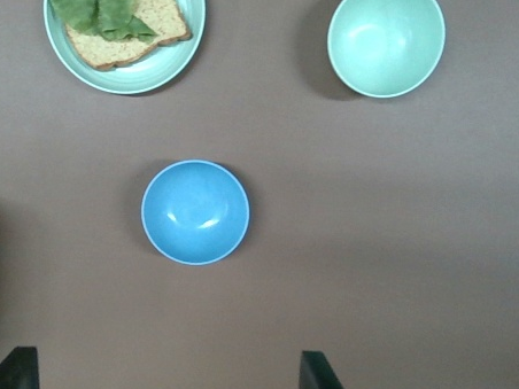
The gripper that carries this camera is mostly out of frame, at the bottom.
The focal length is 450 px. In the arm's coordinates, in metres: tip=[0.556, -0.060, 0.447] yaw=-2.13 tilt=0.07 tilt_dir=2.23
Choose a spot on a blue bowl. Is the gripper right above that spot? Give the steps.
Blue bowl: pixel (195, 208)
Where the gripper would land: (198, 203)
Offset right in the image ≈ -0.003 m
Offset up in the image ≈ -0.008 m
Image right, in the arm's axes = (cos(yaw), sin(yaw)) = (cos(-2.13), sin(-2.13)) = (-0.531, -0.848)
Image up, in the arm's axes = (-sin(yaw), cos(yaw)) = (0.848, -0.531)
Move = offset right × image right + offset up × image up = -0.003 × (-0.531, -0.848) + (-0.008) × (0.848, -0.531) = (-0.005, 0.007) m
New position = tip + move = (0.556, -0.060) + (-0.005, 0.007) = (0.551, -0.053) m
Length of the move = √((-0.005)² + 0.007²) = 0.009 m
Lined up (within 0.02 m)? 0.009 < 0.02, so yes
